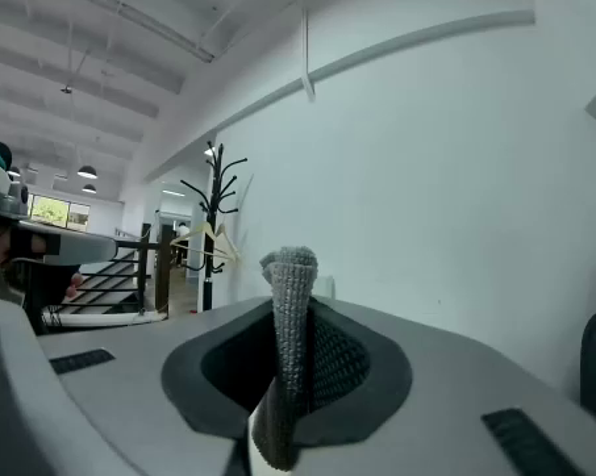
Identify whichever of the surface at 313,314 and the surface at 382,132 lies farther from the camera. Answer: surface at 382,132
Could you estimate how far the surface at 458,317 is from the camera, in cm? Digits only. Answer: 59.1
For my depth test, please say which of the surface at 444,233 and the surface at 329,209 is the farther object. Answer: surface at 329,209
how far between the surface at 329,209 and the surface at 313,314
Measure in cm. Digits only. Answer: 83.6
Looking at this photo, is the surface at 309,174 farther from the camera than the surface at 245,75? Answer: No.
